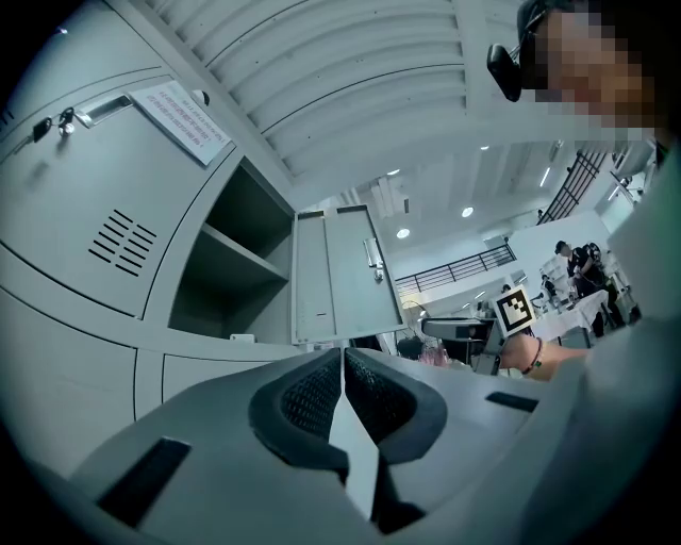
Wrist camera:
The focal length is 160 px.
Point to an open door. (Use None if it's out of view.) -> [335, 282]
